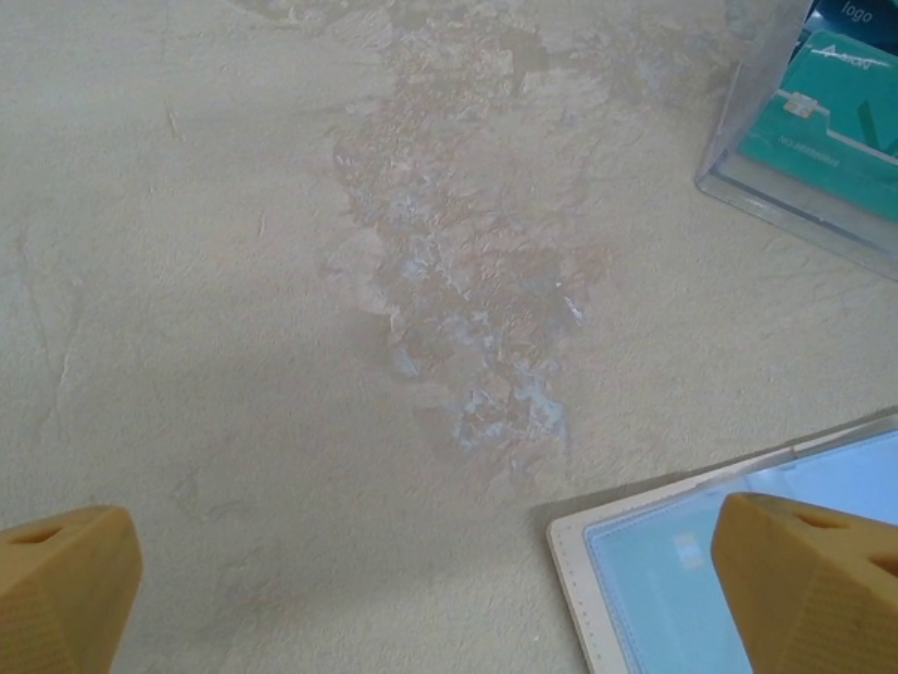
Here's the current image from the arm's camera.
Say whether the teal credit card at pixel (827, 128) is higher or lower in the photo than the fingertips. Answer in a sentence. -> In the photo, the teal credit card at pixel (827, 128) appears higher than the fingertips.
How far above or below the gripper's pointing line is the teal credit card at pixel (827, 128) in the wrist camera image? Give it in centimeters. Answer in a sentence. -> Relative to where the jaws point in the wrist view, the teal credit card at pixel (827, 128) is 3.5 cm up.
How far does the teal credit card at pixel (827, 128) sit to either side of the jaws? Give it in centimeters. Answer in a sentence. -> Lining my fingers up with the teal credit card at pixel (827, 128) takes a sideways move of 17.4 cm to the right.
